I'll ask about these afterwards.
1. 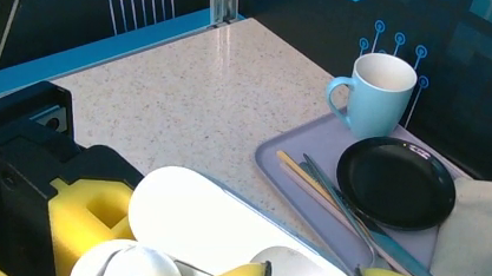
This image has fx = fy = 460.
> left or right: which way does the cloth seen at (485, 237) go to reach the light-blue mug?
left
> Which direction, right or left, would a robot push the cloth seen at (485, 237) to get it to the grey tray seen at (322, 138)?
left
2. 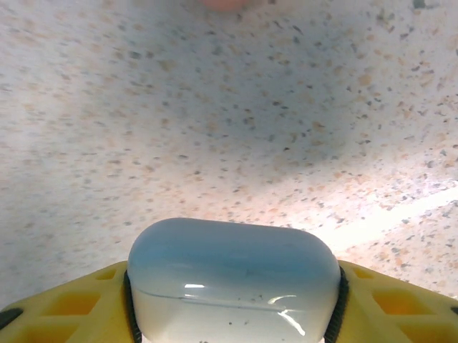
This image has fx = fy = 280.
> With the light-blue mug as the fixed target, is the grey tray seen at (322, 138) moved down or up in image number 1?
up
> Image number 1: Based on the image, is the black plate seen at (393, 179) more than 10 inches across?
No.
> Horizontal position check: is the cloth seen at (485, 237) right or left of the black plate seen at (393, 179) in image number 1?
right
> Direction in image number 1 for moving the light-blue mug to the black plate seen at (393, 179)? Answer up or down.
down
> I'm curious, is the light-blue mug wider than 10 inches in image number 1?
No.
